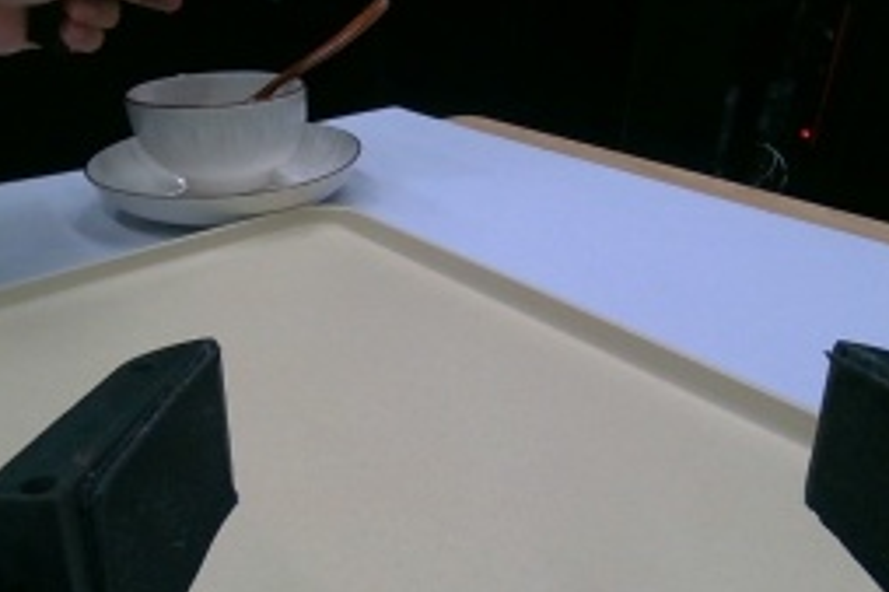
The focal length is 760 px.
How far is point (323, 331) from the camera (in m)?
0.37
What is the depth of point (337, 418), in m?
0.31
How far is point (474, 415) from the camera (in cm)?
31.4
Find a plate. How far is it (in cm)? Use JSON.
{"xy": [141, 190], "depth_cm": 50.7}
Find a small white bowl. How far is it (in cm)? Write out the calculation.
Pixel: (222, 134)
Edges: (134, 131), (302, 131)
Size in the image = 302 − 134 = 168 px
Physical size ≈ 11.2 cm
Depth = focal length × physical size ÷ size in the image = 760 × 11.2 ÷ 168 = 50.7 cm
